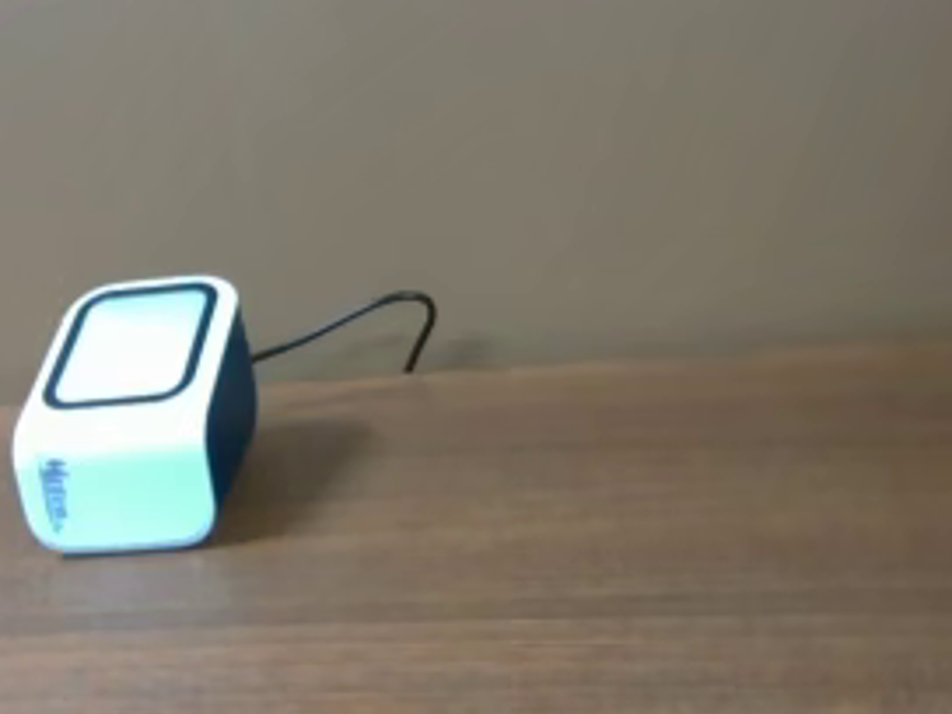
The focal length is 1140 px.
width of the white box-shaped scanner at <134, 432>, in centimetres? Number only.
10.1

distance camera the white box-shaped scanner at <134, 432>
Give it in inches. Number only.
19.2

